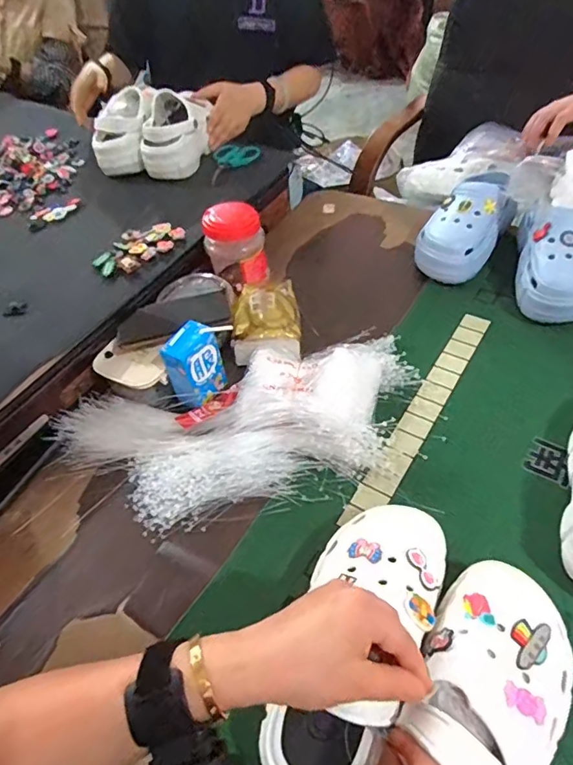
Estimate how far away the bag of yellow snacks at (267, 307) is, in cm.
74.5
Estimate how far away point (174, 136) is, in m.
0.89
